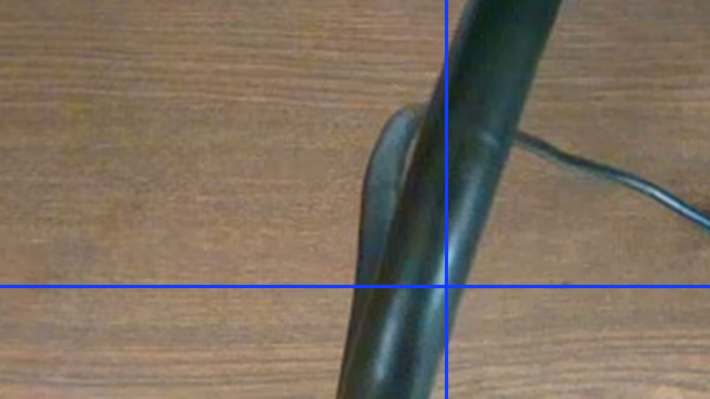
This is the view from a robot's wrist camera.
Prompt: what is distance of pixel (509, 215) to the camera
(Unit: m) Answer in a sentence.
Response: The distance between the lens and pixel (509, 215) is 0.472 m.

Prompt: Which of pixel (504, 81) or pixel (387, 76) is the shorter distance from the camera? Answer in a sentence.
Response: Measured from the camera, the closer of pixel (504, 81) and pixel (387, 76) is pixel (504, 81).

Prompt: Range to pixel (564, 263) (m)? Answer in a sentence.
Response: From the viewpoint of this photo, pixel (564, 263) is 0.468 m away.

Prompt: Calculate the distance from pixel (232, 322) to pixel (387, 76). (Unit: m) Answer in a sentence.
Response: As the crow flies, pixel (232, 322) to pixel (387, 76) is 0.171 m.

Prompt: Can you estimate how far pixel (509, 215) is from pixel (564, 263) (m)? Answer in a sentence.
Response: The actual distance between pixel (564, 263) and pixel (509, 215) is close to 0.042 m.

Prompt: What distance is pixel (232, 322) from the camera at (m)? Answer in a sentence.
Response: In camera coordinates, pixel (232, 322) has a depth of 0.467 m.

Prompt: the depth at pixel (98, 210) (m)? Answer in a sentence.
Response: The distance between the lens and pixel (98, 210) is 0.477 m.

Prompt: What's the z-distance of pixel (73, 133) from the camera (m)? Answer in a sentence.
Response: In camera coordinates, pixel (73, 133) has a depth of 0.483 m.

